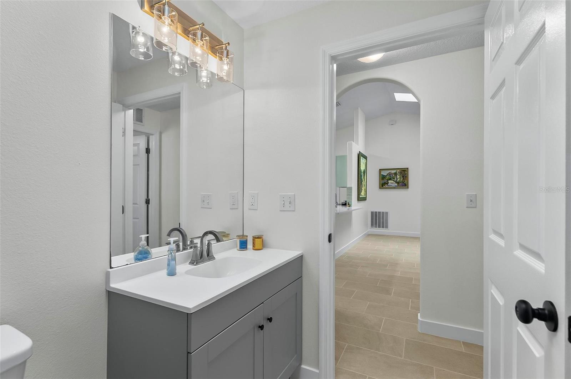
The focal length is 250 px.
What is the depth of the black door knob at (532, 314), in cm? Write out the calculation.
Edges: (515, 315), (557, 315)
Real span ≈ 10.1 cm
Apparent span = 557 − 515 = 42 px
Distance from the camera = focal length × real span ÷ apparent span = 250 × 10.1 ÷ 42 = 60.1 cm
